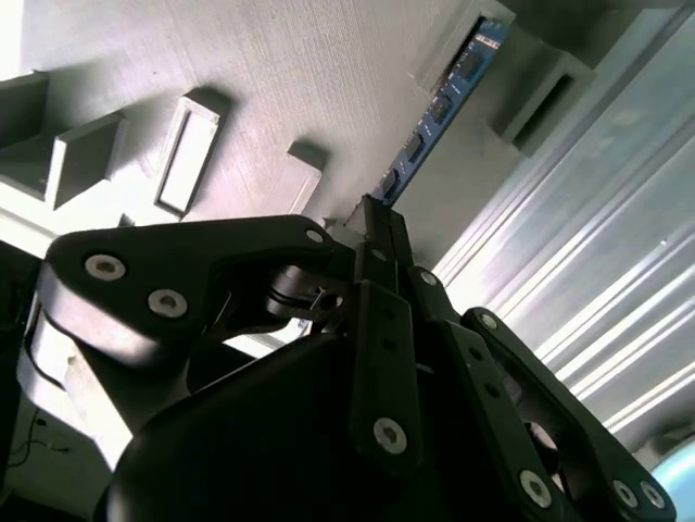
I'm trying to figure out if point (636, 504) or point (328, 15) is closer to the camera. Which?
point (636, 504)
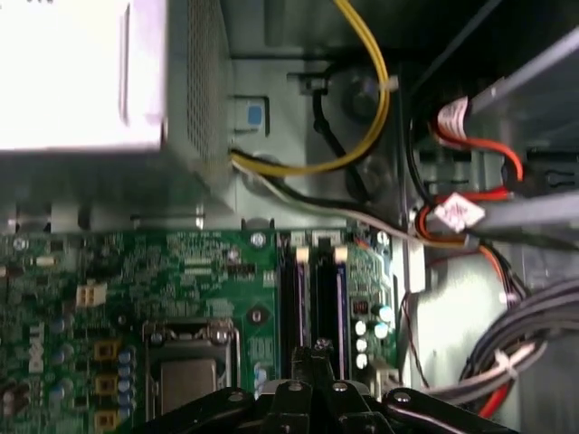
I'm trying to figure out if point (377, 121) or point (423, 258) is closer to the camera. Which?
point (377, 121)
